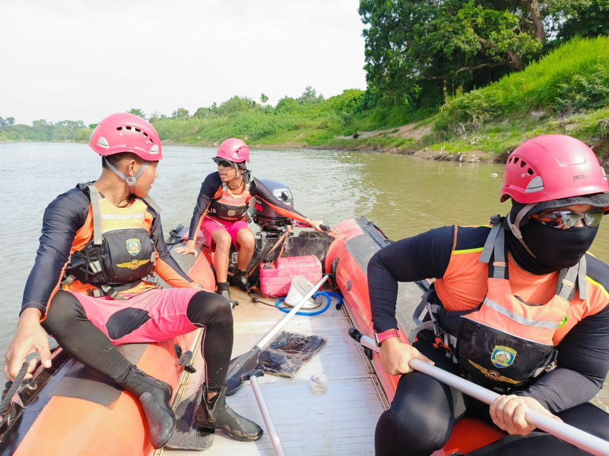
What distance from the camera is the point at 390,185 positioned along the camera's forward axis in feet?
36.0

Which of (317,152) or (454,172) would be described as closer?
(454,172)

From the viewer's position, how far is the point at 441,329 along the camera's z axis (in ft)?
5.11

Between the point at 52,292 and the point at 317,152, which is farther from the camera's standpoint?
the point at 317,152

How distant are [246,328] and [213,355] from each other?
121cm

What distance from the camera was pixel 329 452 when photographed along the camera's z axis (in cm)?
183

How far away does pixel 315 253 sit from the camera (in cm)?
385

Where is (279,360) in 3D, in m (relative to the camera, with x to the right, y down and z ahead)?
(-0.16, 0.84, 2.45)

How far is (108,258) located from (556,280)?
184 cm

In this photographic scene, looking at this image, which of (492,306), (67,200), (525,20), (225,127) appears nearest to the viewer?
(492,306)

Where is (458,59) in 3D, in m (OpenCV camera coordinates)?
(7.36, -8.09, 18.56)

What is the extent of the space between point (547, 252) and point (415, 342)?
69 centimetres

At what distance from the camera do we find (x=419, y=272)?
1554 millimetres

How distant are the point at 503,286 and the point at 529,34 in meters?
20.9

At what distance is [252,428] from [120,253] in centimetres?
105

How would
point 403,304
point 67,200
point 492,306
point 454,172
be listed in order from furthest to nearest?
point 454,172 > point 403,304 > point 67,200 > point 492,306

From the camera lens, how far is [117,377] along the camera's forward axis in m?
1.57

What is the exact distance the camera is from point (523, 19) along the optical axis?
1794cm

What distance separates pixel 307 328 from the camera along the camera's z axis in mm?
2975

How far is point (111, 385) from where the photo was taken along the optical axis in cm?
158

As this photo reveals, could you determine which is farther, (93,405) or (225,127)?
(225,127)

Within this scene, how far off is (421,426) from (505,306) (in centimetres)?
49

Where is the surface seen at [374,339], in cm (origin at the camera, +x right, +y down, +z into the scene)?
(31, 49, 169)
